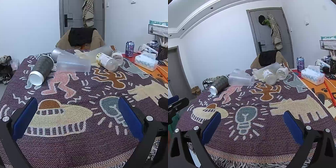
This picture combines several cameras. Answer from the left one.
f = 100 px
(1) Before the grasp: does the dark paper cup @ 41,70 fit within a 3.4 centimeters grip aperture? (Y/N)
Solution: N
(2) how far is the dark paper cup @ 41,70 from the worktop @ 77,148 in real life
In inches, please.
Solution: About 12.1 inches, straight-line.
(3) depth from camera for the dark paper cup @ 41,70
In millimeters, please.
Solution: That's 383 millimeters.
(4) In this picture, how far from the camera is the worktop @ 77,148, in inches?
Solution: It's about 6.6 inches away.
